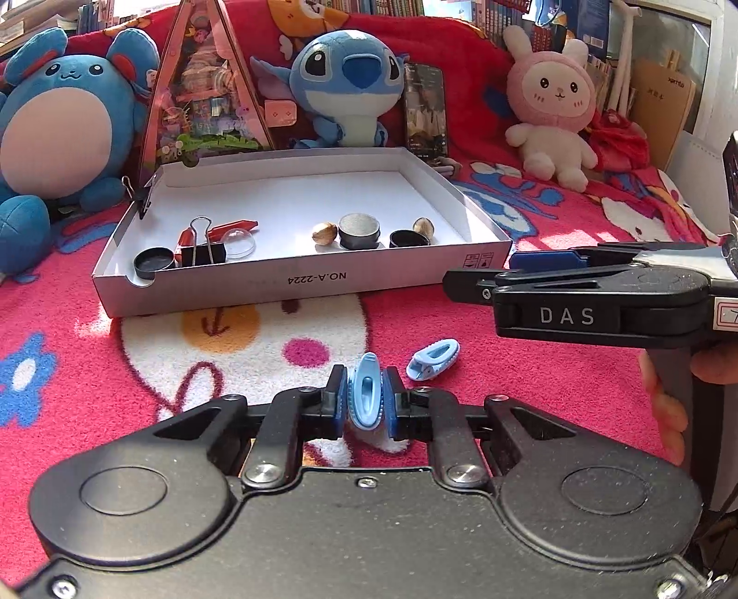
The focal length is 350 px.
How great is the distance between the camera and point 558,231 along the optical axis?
35.8cm

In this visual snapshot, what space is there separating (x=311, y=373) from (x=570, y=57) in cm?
68.1

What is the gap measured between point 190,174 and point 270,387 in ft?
0.98

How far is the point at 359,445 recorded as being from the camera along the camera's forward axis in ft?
0.49

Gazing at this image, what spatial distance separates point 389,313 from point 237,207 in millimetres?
196

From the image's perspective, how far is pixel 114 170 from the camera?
1.019 feet

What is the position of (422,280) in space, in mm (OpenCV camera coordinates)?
(41, -6, 248)

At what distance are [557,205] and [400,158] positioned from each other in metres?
0.23

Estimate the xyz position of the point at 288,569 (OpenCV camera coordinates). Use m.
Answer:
(-0.011, 0.040, 0.036)

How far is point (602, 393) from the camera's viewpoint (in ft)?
0.60

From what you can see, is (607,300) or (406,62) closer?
(607,300)

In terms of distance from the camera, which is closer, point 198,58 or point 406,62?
point 198,58

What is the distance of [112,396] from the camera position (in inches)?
5.79

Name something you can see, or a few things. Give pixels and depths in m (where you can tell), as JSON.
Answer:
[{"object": "light blue plastic clip", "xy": [364, 394]}, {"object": "black binder clip", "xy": [203, 251], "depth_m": 0.230}, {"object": "phone", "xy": [424, 115], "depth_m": 0.487}, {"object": "blue alien", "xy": [348, 83], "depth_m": 0.349}, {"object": "pink triangular box", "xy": [203, 92], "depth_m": 0.320}, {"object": "white cardboard tray", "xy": [300, 283], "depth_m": 0.216}]

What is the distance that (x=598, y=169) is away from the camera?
52.0 centimetres

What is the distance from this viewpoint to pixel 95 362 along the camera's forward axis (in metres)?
0.16

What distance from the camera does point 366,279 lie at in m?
0.23

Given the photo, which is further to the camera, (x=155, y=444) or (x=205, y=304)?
(x=205, y=304)
